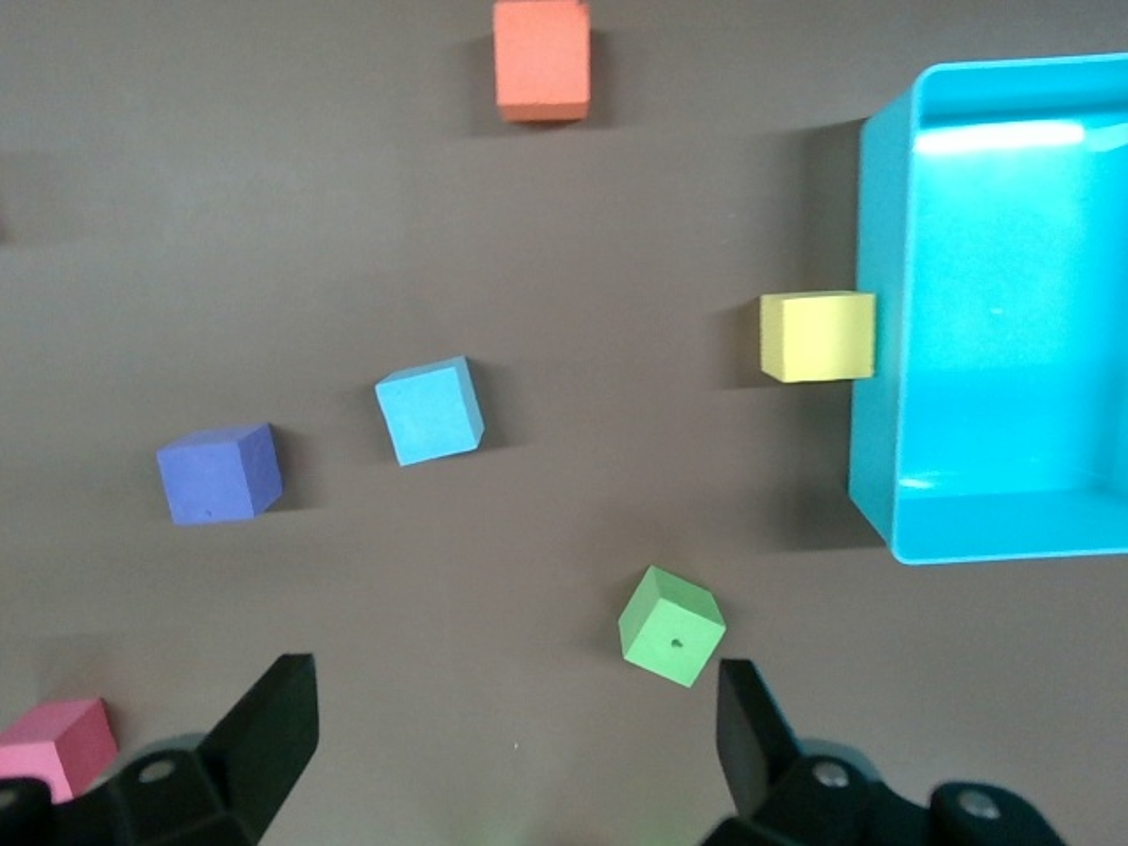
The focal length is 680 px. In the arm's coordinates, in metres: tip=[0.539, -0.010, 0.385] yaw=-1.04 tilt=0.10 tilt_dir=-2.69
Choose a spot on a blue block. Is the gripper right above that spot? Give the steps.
Blue block: pixel (429, 404)
Where the gripper would land: (553, 397)
Error right in the image ≈ -0.088 m
Error up in the image ≈ 0.006 m
Image right, in the arm's axes = (cos(yaw), sin(yaw)) = (cos(-1.04), sin(-1.04)) = (0.506, -0.862)
Image up, in the arm's axes = (-sin(yaw), cos(yaw)) = (0.862, 0.506)
Move = error right * image right + error up * image up = -0.088 * (0.506, -0.862) + 0.006 * (0.862, 0.506) = (-0.039, 0.079) m
Goal = tip + move = (0.539, -0.010) + (-0.039, 0.079) = (0.500, 0.069) m
Distance to move = sqrt((-0.039)^2 + 0.079^2) = 0.088 m
Lined up (within 0.02 m)? 0.088 >= 0.02, so no
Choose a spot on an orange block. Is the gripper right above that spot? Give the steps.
Orange block: pixel (541, 36)
Where the gripper would land: (553, 397)
Error right in the image ≈ -0.003 m
Error up in the image ≈ 0.244 m
Image right, in the arm's axes = (cos(yaw), sin(yaw)) = (cos(-1.04), sin(-1.04)) = (0.506, -0.862)
Image up, in the arm's axes = (-sin(yaw), cos(yaw)) = (0.862, 0.506)
Move = error right * image right + error up * image up = -0.003 * (0.506, -0.862) + 0.244 * (0.862, 0.506) = (0.209, 0.126) m
Goal = tip + move = (0.539, -0.010) + (0.209, 0.126) = (0.748, 0.116) m
Distance to move = sqrt(0.209^2 + 0.126^2) = 0.244 m
Lined up (within 0.02 m)? 0.244 >= 0.02, so no
